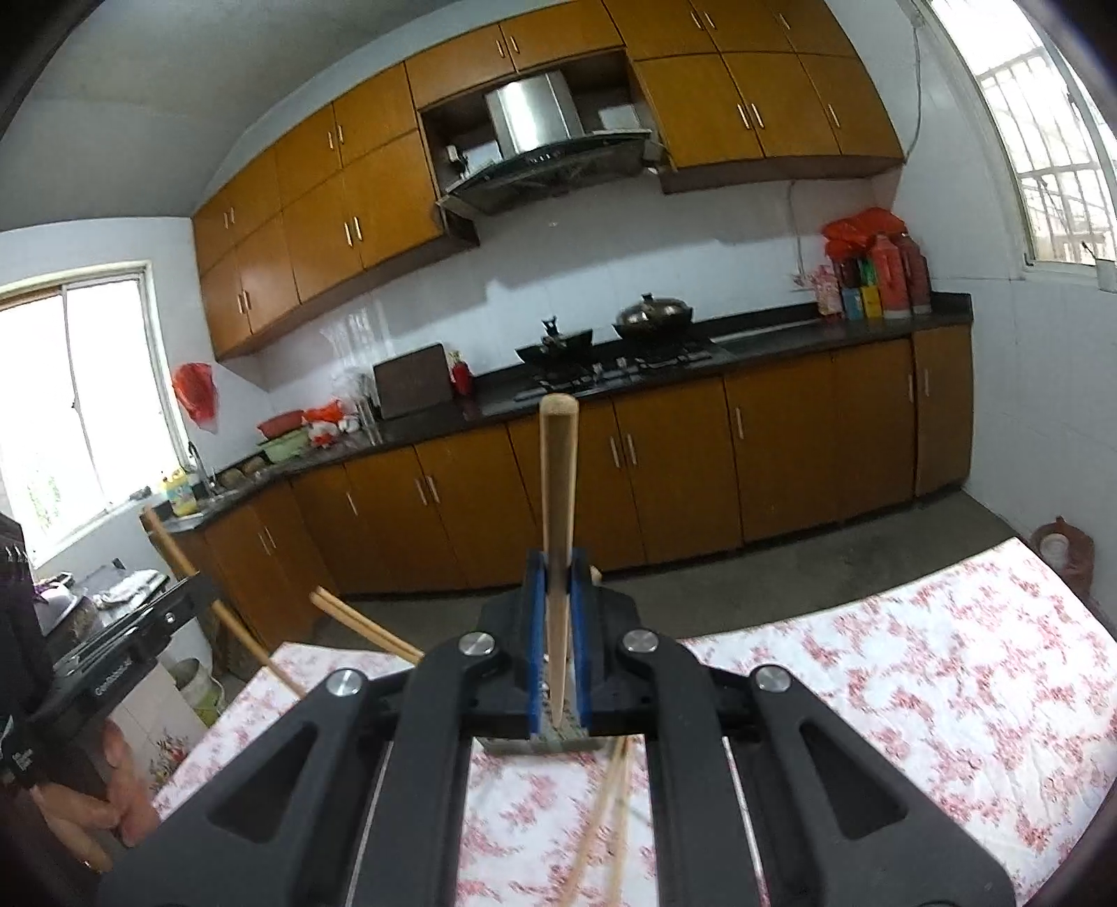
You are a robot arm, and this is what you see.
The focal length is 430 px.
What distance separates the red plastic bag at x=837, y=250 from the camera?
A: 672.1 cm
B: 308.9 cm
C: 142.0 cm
C
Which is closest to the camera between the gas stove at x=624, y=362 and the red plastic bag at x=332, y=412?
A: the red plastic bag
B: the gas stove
B
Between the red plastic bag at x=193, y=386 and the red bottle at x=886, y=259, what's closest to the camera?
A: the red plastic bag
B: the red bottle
B
